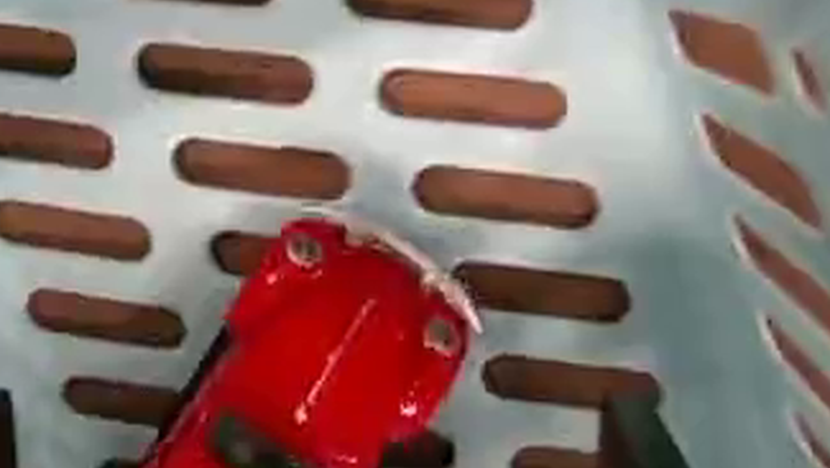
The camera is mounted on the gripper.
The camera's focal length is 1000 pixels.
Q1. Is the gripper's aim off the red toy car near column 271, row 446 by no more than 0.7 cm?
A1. No

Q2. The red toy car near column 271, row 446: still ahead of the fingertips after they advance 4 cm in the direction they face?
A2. No

